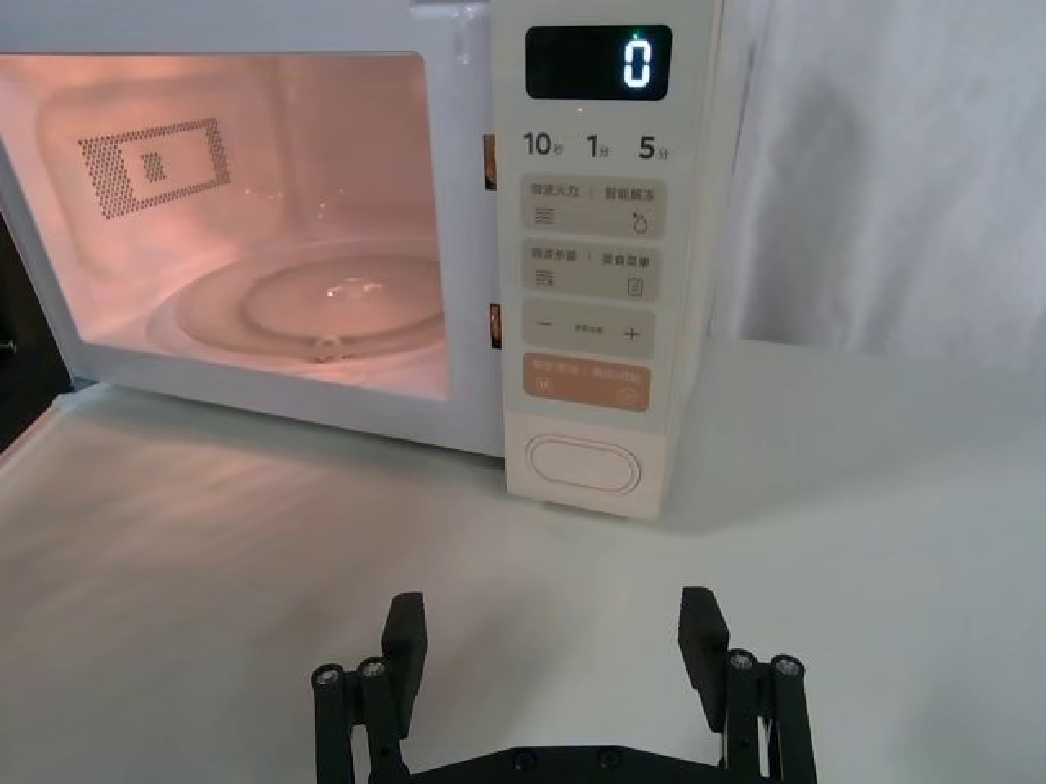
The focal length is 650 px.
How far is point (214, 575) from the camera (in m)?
0.310
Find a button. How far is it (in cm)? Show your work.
Position in the image: (572, 461)
Endpoints: (527, 452), (639, 475)
Size in the image = √((639 − 527)² + (475 − 452)²) = 114 px
Actual size ≈ 5.6 cm
Distance = focal length × actual size / size in the image = 650 × 5.6 / 114 = 31.9 cm
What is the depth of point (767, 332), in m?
0.604
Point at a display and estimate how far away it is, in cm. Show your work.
Position in the image: (608, 61)
Endpoints: (527, 62), (670, 62)
Size in the image = 670 − 527 = 143 px
Actual size ≈ 5.1 cm
Distance = focal length × actual size / size in the image = 650 × 5.1 / 143 = 23.2 cm
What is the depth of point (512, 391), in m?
0.306
